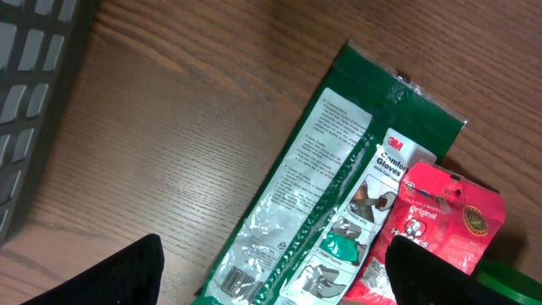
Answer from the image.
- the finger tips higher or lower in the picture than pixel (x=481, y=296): Higher.
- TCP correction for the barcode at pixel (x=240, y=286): Left 3.3 centimeters and down 17.4 centimeters.
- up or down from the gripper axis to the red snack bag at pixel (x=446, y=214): Down.
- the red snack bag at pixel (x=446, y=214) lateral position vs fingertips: Right 15.9 centimeters.
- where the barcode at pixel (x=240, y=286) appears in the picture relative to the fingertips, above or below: Below.
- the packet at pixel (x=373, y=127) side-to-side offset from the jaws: Right 9.2 centimeters.
